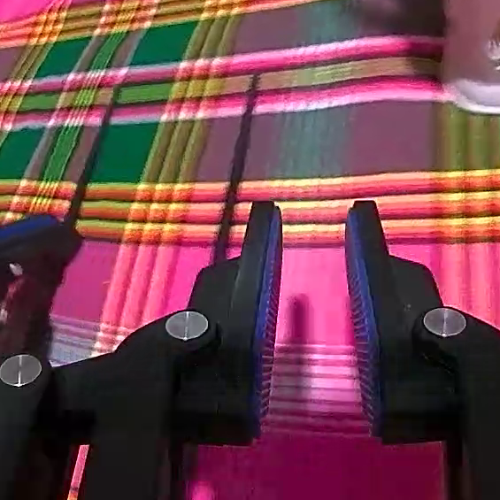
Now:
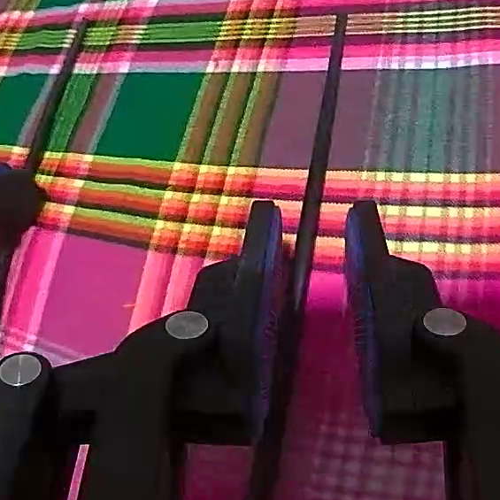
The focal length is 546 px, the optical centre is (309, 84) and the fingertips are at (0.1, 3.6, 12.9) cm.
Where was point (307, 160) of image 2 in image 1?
[227, 176]
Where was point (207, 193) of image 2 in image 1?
[161, 203]
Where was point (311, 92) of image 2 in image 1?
[232, 131]
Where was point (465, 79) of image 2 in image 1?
[337, 114]
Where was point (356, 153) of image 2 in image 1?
[261, 169]
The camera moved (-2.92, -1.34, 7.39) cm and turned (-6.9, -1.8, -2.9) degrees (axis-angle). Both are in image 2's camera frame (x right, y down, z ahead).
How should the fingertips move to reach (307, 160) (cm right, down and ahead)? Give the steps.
In image 1: (227, 176)
Lens distortion: small
Without the rotation = (227, 176) rotated by (6.9, 1.8, 2.9) degrees = (243, 105)
Disparity in x = 243 − 307 = -64 px
Pixels from centre = 243 − 309 = -66 px
Depth = (focal length × move right − pixels from centre × move ahead) / disparity = (546 × (-2.92) − (-66) × 7.39) / (-64) = (-1594.32 − (-487.74)) / (-64) = -1106.58 / (-64) = 17.3 cm
Right of the camera = (x − centre x) × depth / focal length = (307 − 309) × 17.3 / 546 = -0.1 cm
Down from the camera = (y − centre y) × depth / focal length = (160 − 84) × 17.3 / 546 = 2.4 cm
Offset = (right, down, depth) − fingertips = (-0.1, 2.4, 17.3) − (0.1, 3.6, 12.9) = (-0.2, -1.2, 4.4) cm
Between the fingers? no
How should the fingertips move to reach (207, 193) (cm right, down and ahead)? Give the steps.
In image 1: (161, 203)
Lens distortion: small
Without the rotation = (161, 203) rotated by (6.9, 1.8, 2.9) degrees = (178, 128)
Disparity in y = 128 − 193 = -65 px
Pixels from centre = 128 − 84 = 44 px
Depth = (focal length × move down − pixels from centre × move ahead) / disparity = (546 × (-1.34) − 44 × 7.39) / (-65) = (-731.64 − 325.16) / (-65) = -1056.8 / (-65) = 16.3 cm
Right of the camera = (x − centre x) × depth / focal length = (207 − 309) × 16.3 / 546 = -3.0 cm
Down from the camera = (y − centre y) × depth / focal length = (193 − 84) × 16.3 / 546 = 3.3 cm
Offset = (right, down, depth) − fingertips = (-3.0, 3.3, 16.3) − (0.1, 3.6, 12.9) = (-3.1, -0.3, 3.4) cm
Between the fingers? no
